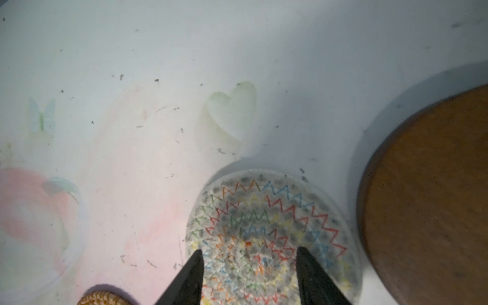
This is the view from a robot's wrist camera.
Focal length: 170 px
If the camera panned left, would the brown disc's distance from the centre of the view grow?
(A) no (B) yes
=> B
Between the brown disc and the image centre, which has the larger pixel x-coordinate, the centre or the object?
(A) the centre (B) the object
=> B
